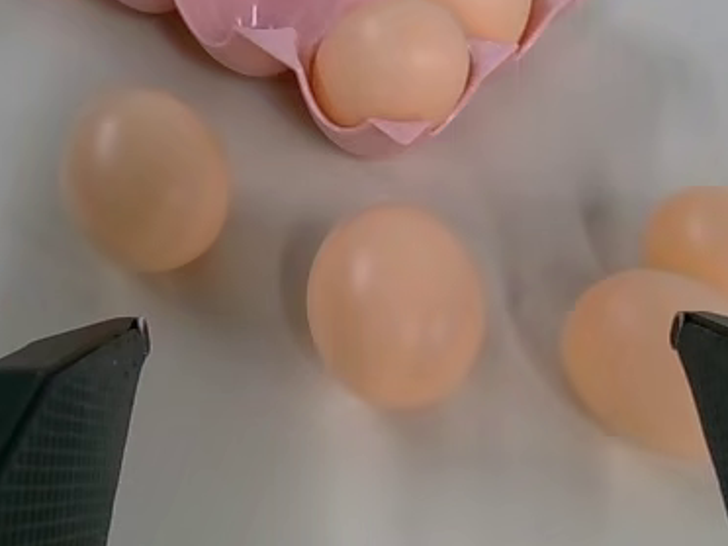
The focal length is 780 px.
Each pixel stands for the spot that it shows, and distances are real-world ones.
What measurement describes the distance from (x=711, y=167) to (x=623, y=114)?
32 millimetres

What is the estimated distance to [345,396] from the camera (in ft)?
0.557

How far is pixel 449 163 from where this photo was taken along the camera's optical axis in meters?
0.223

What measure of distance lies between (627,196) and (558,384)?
0.237ft

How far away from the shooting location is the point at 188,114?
17.7cm

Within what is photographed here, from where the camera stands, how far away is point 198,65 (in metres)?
0.235

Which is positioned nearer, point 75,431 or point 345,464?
point 75,431

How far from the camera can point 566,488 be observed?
0.163 m

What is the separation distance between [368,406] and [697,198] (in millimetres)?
95

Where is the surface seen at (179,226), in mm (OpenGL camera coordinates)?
(-39, 10, -166)

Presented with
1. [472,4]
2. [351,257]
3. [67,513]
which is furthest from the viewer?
[472,4]

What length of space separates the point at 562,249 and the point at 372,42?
73 mm

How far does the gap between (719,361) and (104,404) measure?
0.074 meters

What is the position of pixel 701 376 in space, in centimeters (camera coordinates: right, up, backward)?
(4.4, -1.3, -9.9)

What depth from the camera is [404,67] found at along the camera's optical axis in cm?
19.6

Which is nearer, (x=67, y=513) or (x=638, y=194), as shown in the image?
(x=67, y=513)

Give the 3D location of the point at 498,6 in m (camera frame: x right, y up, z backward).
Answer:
(0.038, 0.075, -0.218)

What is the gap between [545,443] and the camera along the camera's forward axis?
0.168 meters

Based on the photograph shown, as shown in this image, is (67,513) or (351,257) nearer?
(67,513)

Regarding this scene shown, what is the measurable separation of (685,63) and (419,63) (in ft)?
0.393

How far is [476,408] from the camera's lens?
6.75 inches

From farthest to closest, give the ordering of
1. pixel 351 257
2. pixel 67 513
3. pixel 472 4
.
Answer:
pixel 472 4
pixel 351 257
pixel 67 513

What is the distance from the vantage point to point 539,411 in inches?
6.80
